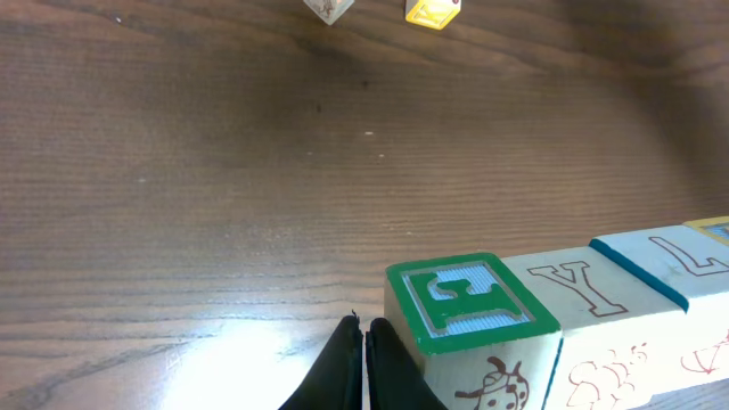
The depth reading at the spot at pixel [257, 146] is 23 centimetres.
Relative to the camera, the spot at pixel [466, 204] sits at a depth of 28 centimetres.
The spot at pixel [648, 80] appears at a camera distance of 34 centimetres.
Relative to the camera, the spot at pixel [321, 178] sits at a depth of 25 centimetres.
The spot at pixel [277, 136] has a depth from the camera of 24 centimetres.
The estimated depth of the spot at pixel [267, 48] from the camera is 24 centimetres.
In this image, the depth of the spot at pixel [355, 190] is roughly 25 centimetres.
